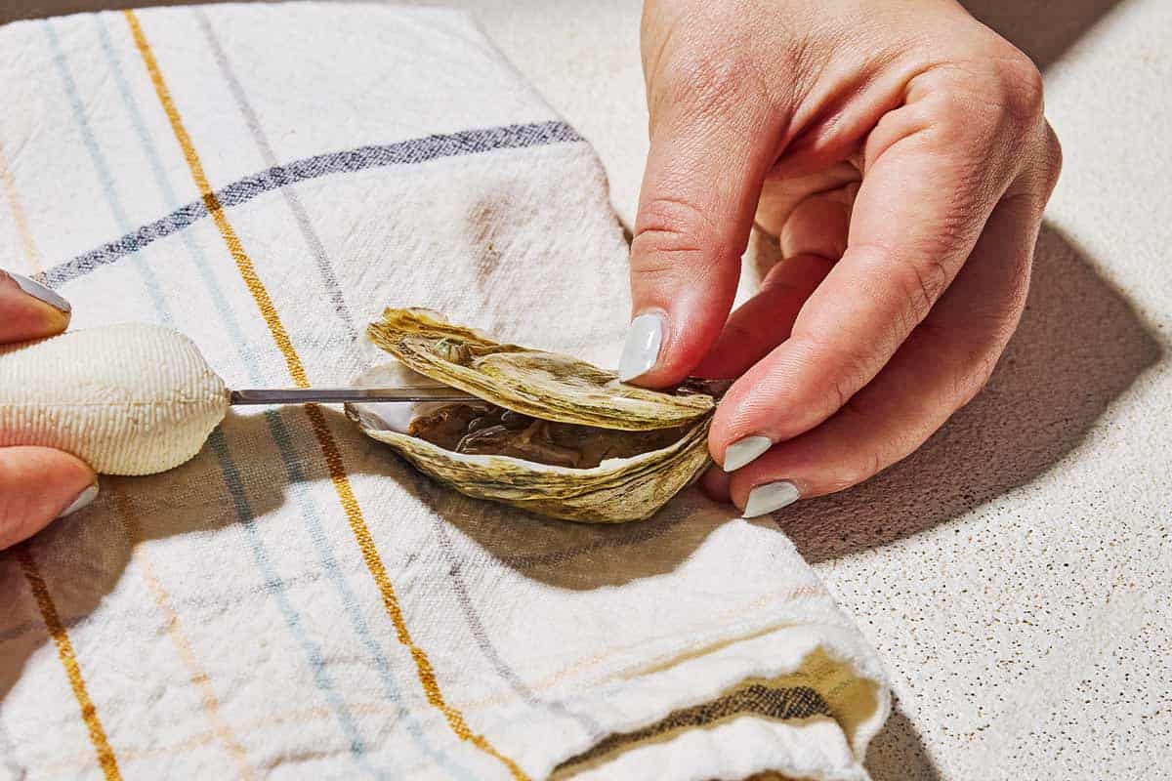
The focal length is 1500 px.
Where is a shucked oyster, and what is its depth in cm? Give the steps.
Location: (532, 425)
Edge pixels: (363, 376), (701, 471)
Size in the image = √((701 - 363)² + (471 - 376)²) = 351 px
Actual size ≈ 7.7 cm
Depth = focal length × actual size / size in the image = 1500 × 7.7 / 351 = 32.9 cm
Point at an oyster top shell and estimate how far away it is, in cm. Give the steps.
Location: (528, 377)
Edge pixels: (367, 330), (704, 415)
Size in the image = √((704 - 367)² + (415 - 330)²) = 348 px
Actual size ≈ 7.7 cm
Depth = focal length × actual size / size in the image = 1500 × 7.7 / 348 = 33.2 cm
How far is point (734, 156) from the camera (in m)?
0.355
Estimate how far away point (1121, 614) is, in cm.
35.5
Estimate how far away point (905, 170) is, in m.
0.350
